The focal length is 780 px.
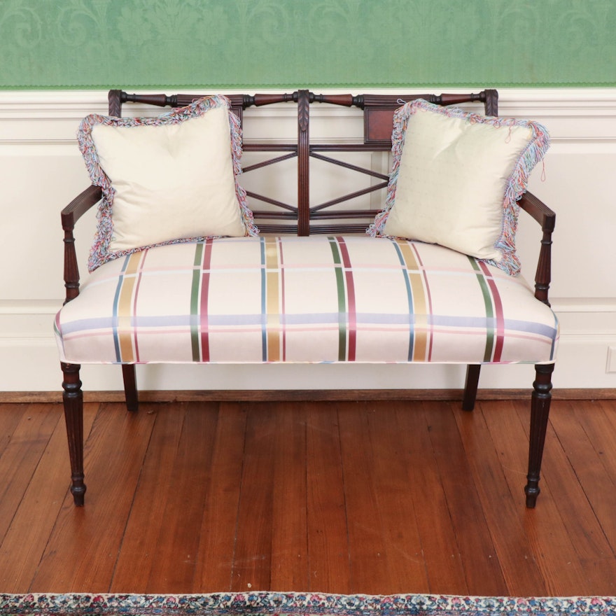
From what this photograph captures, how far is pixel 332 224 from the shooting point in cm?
223

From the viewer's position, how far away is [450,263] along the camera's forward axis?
6.03 ft

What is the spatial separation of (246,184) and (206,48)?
38 cm

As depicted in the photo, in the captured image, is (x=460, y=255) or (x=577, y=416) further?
(x=577, y=416)

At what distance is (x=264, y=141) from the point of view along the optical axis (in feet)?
7.30

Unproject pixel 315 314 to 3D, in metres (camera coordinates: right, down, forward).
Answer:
(0.02, 0.01, 1.70)

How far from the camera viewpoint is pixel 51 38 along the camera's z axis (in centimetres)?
213

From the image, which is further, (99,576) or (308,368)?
(308,368)

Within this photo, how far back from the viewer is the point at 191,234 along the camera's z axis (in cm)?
196

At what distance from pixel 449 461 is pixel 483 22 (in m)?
1.18

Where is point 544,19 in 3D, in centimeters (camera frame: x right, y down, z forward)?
(64, -78, 212)

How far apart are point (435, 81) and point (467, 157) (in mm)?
425

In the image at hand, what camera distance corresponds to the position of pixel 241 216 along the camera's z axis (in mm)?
2039

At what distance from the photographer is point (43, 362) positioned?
7.80ft

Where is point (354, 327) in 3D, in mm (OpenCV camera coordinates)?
(101, 43, 1694)

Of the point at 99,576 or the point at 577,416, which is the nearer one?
the point at 99,576

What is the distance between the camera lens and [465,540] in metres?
1.75

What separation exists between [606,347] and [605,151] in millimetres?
591

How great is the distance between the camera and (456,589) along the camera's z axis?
5.26 ft

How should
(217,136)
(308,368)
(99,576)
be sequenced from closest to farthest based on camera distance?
(99,576)
(217,136)
(308,368)

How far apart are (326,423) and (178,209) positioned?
29.8 inches

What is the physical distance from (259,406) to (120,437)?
1.38 ft

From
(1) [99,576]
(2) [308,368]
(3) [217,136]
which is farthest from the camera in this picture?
(2) [308,368]
